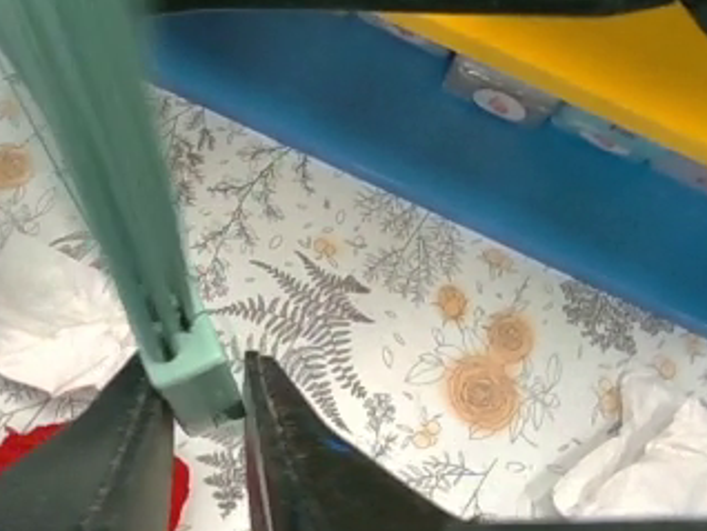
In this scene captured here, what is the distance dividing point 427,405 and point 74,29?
0.430 m

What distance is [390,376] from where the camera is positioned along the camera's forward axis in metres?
0.497

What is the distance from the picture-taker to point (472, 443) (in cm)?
49.5

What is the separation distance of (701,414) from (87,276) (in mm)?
345

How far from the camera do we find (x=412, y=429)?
1.600 ft

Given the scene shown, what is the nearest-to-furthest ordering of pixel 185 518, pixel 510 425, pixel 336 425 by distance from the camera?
pixel 185 518
pixel 336 425
pixel 510 425

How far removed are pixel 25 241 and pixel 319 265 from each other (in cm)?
16.9

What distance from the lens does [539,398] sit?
1.704ft

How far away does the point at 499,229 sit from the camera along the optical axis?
553 millimetres

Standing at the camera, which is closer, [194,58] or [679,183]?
[194,58]

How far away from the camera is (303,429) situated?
10.5 centimetres

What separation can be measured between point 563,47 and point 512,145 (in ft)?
0.478

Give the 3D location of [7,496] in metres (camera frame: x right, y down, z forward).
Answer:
(-0.033, 0.022, 0.080)

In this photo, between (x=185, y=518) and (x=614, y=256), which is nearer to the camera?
(x=185, y=518)

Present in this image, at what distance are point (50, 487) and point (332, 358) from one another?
41.0 cm

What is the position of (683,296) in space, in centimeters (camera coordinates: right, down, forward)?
(19.8, 1.9, 56.5)

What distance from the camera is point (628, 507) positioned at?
1.590 ft

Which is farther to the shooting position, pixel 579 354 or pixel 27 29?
pixel 579 354

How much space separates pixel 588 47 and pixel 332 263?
17.9 centimetres

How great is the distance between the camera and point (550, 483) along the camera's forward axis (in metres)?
0.498

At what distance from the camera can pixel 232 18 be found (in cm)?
56.2

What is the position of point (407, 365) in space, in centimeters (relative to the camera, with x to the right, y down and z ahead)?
(2.9, 5.6, 50.4)

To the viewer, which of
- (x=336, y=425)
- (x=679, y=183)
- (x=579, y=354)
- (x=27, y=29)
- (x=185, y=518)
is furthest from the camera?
(x=679, y=183)
